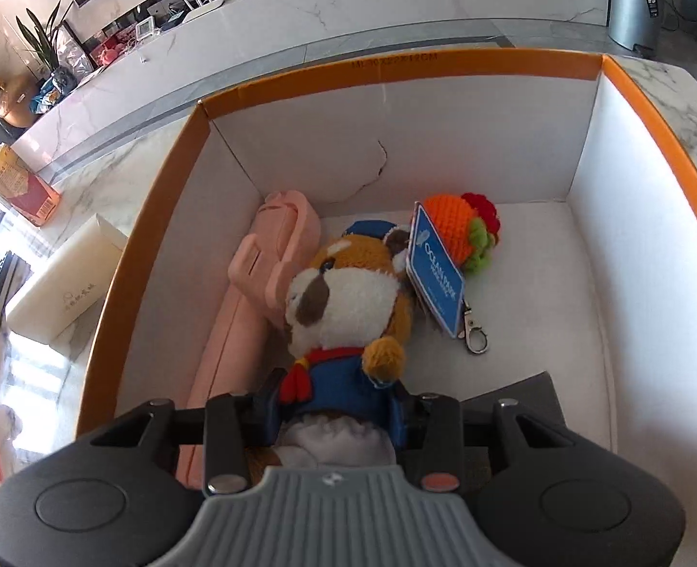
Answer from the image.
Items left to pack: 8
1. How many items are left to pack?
There are 8 items left to pack.
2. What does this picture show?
A gripper is positioned over an open white box with orange edges that holds a plush toy and a few other items.
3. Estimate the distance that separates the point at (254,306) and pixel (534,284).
My estimate is 15.5 cm.
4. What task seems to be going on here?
Picking up or placing a plush toy
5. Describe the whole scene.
An open white box with an orange rim sits on a marble-patterned surface, with a brown and white plush animal in blue clothes, a pink object and a small crocheted item inside. A black and grey gripper reaches in from the bottom of the view. Other items, including a pale box and a potted plant, can be seen outside the box on the left.
